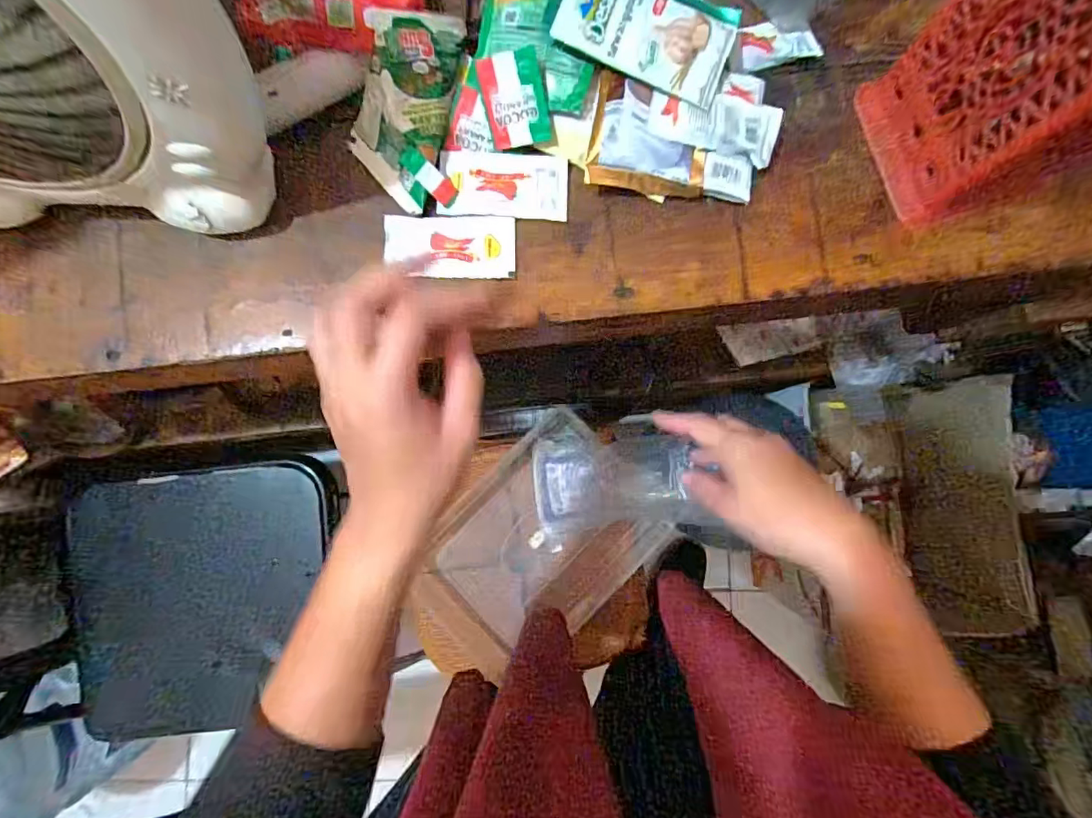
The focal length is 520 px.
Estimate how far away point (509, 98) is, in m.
0.298
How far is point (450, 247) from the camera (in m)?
0.307
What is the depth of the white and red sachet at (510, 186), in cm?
31.5
